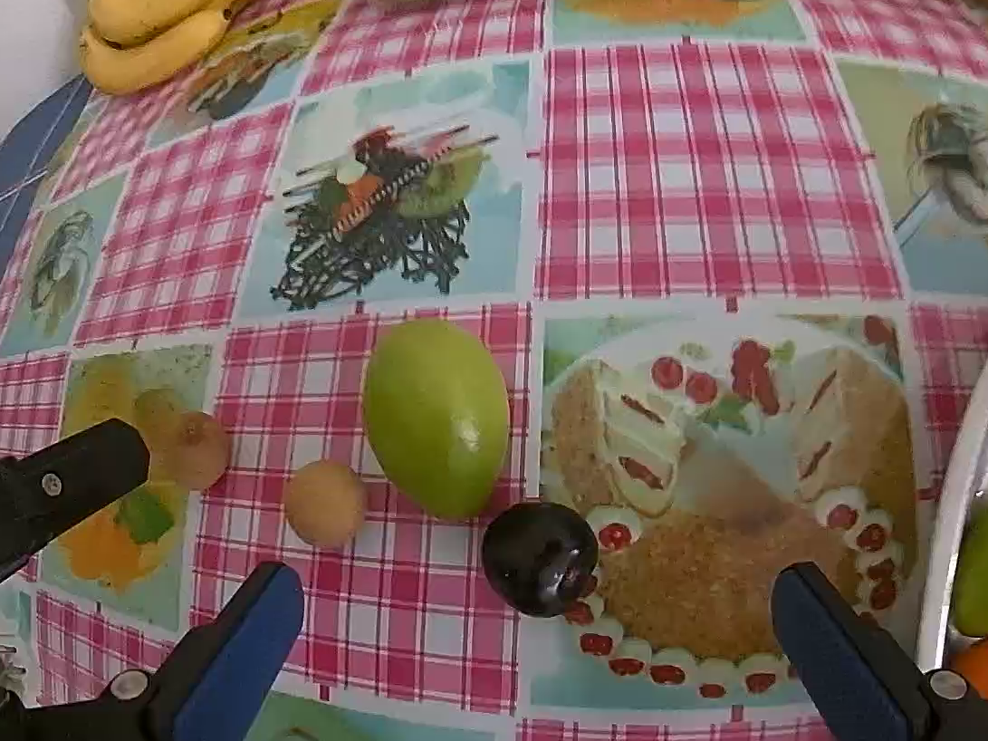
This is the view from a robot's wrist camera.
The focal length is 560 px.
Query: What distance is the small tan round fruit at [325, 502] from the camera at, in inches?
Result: Roughly 5.8 inches from the viewpoint.
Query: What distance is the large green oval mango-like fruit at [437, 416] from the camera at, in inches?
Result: Roughly 5.3 inches from the viewpoint.
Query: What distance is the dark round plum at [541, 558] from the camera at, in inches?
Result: Roughly 5.1 inches from the viewpoint.
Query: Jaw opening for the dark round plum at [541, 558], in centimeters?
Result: Somewhere near 3.0 centimeters.
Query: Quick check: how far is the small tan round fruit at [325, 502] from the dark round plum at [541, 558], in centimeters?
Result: My estimate is 6.3 centimeters.
